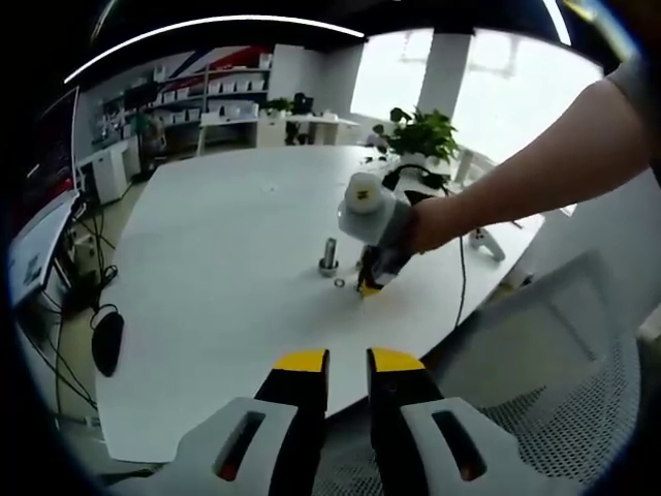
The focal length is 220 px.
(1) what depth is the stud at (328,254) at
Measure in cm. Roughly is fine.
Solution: In camera coordinates, the stud at (328,254) has a depth of 36 cm.
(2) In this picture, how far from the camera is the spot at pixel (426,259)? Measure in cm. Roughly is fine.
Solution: The estimated depth of the spot at pixel (426,259) from the camera is 48 cm.
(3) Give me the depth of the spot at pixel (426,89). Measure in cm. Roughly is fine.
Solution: The z-distance from the camera to the spot at pixel (426,89) is 237 cm.
